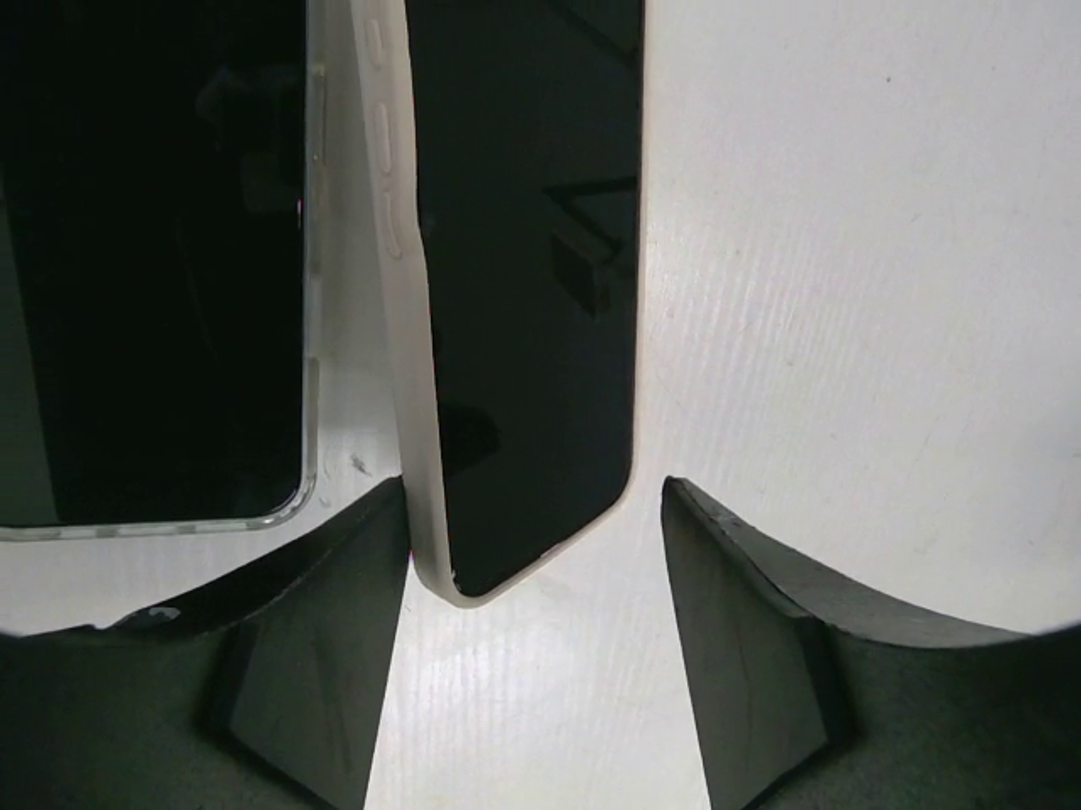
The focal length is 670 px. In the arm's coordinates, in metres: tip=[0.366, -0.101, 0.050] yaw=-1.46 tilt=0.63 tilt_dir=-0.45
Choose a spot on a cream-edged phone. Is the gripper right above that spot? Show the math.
Cream-edged phone: pixel (526, 287)
Spot straight below the gripper: (529, 482)
Offset right in the image ≈ 0.001 m
Offset up in the image ≈ 0.044 m
Image right, in the arm's axes = (cos(yaw), sin(yaw)) = (cos(-1.46), sin(-1.46)) = (0.111, -0.994)
Image up, in the arm's axes = (-sin(yaw), cos(yaw)) = (0.994, 0.111)
Move = offset right · image right + offset up · image up = 0.001 · (0.111, -0.994) + 0.044 · (0.994, 0.111) = (0.044, 0.004) m
Target = tip + move = (0.366, -0.101) + (0.044, 0.004) = (0.410, -0.097) m
Distance to move = √(0.044² + 0.004²) = 0.044 m
Lined up (within 0.02 m)? 0.044 ≥ 0.02, so no
